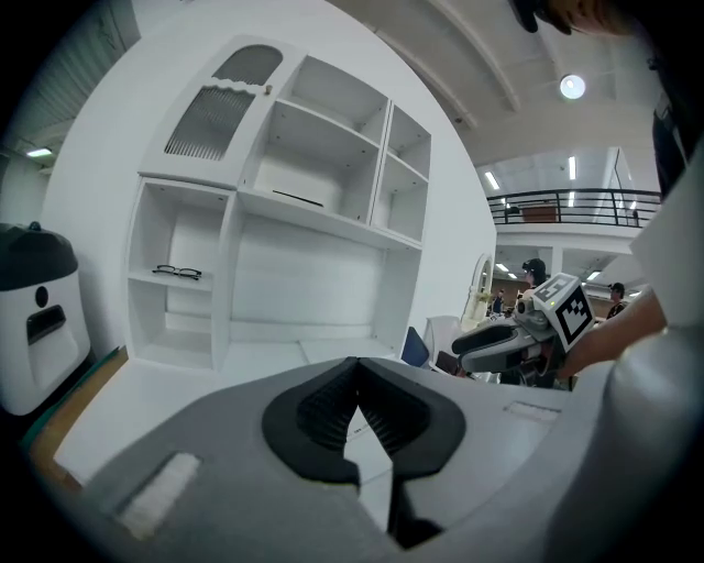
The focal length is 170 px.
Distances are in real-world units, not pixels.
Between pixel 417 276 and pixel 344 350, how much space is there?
0.449 meters

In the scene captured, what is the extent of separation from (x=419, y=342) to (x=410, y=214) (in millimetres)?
846

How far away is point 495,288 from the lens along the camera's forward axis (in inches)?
212.93

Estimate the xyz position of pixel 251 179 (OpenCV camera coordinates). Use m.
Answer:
(-0.347, -0.330, 0.460)

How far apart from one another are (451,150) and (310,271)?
1.629 metres

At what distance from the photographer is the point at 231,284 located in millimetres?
513

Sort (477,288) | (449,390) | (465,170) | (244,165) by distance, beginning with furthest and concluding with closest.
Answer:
1. (477,288)
2. (465,170)
3. (244,165)
4. (449,390)

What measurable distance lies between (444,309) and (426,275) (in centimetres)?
46.5

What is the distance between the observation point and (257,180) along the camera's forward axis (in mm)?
546

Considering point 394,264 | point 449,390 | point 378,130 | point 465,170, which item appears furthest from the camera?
point 465,170

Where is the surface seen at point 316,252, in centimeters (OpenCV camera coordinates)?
(-16.6, -11.0, 71.0)

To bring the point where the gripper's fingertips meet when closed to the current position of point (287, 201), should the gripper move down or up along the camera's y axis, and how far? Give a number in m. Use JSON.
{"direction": "up", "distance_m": 0.256}

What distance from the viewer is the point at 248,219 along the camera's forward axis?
555 mm

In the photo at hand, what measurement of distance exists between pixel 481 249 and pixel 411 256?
1510 millimetres

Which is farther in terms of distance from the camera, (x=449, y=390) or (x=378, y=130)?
(x=378, y=130)

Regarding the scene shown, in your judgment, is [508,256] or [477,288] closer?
[477,288]

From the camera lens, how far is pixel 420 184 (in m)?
0.693

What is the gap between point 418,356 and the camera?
3.376 ft

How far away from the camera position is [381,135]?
0.523m

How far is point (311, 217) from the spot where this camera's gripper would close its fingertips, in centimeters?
49.2

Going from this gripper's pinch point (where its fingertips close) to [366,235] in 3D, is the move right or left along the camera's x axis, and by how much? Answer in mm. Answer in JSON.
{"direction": "right", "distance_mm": 41}

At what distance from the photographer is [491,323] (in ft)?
0.735

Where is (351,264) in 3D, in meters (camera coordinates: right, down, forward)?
(-0.014, -0.063, 0.803)

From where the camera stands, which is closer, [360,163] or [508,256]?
[360,163]

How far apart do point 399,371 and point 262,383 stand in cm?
6.9

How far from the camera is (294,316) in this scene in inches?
27.28

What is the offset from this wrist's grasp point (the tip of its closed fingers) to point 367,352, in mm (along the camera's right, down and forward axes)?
(53, 283, 594)
